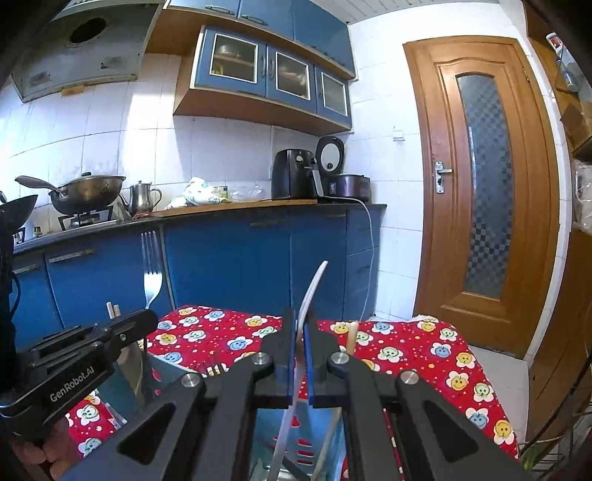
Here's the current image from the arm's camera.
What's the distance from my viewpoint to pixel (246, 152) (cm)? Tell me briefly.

Seen from the camera, pixel (246, 152) lies at a depth of 120.3 cm.

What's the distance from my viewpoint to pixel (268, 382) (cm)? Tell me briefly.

Seen from the camera, pixel (268, 382) lies at a depth of 7.1 cm.

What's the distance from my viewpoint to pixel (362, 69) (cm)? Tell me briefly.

Seen from the camera, pixel (362, 69) lies at a depth of 116.0 cm.

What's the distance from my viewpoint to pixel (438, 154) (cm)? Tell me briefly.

Seen from the camera, pixel (438, 154) lies at a depth of 99.2 cm.

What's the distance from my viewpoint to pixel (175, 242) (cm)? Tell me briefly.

Seen from the camera, pixel (175, 242) lies at a depth of 57.7 cm.

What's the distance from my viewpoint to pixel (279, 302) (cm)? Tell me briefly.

Seen from the camera, pixel (279, 302) lies at a depth of 89.2 cm.

